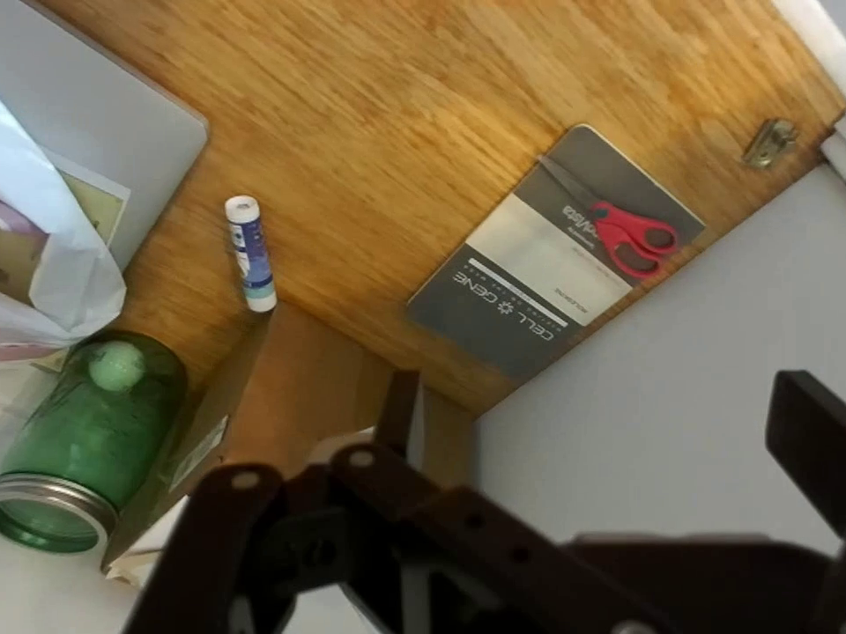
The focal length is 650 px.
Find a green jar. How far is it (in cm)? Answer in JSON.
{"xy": [92, 431], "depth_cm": 49.0}
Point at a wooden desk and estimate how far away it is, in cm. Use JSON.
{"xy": [366, 150], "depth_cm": 44.8}
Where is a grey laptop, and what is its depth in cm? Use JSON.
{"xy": [128, 106], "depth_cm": 41.6}
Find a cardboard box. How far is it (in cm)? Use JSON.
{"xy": [304, 379], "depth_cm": 48.8}
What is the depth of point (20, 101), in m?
0.413
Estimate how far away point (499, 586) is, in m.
0.080
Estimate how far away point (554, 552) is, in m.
0.085
